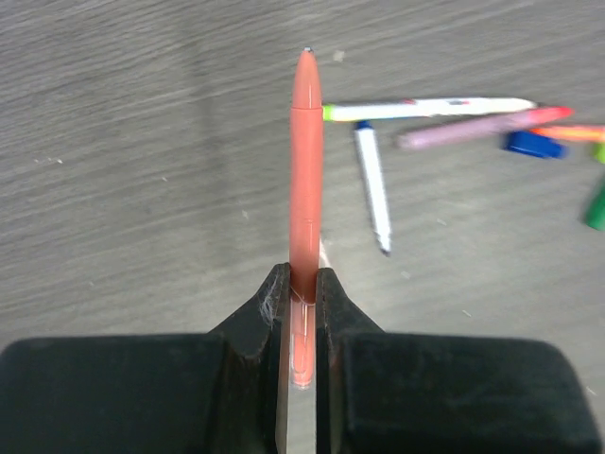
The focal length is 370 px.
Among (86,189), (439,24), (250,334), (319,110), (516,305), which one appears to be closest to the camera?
(250,334)

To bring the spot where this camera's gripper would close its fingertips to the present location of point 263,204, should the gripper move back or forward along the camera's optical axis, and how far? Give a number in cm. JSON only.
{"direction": "forward", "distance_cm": 8.9}

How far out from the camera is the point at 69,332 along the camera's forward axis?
259mm

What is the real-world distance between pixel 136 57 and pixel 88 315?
0.17 meters

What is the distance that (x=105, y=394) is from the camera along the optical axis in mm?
32

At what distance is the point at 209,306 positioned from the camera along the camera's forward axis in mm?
256

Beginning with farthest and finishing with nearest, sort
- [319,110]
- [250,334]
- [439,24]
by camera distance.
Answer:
[439,24]
[319,110]
[250,334]

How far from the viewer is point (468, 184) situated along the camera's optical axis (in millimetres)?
238

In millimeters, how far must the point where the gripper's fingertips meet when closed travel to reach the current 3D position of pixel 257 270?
105

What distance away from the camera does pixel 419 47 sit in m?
0.22

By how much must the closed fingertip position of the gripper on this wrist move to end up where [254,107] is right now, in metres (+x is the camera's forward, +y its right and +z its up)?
(0.075, -0.027, 0.090)

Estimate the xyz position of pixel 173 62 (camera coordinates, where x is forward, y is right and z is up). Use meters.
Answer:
(0.217, -0.077, 0.098)

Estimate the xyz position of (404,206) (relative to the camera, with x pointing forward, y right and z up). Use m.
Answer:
(0.241, 0.066, 0.014)

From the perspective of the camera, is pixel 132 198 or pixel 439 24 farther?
pixel 132 198

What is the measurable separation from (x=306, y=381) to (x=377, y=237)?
111 mm

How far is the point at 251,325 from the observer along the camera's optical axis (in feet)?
0.28

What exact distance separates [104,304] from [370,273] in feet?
0.60

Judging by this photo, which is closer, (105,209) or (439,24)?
(439,24)

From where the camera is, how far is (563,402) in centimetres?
3.1

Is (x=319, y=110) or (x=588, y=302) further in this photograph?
(x=588, y=302)

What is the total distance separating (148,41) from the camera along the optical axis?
0.703ft

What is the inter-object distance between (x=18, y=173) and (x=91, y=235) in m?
0.06

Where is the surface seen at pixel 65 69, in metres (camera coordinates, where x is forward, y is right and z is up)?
(0.217, -0.141, 0.094)

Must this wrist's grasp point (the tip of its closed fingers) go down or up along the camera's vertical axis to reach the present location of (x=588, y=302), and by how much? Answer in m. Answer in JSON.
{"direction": "down", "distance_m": 0.035}

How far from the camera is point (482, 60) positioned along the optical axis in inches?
8.64

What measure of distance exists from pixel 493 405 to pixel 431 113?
0.21m

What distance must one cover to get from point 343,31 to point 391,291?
168 mm
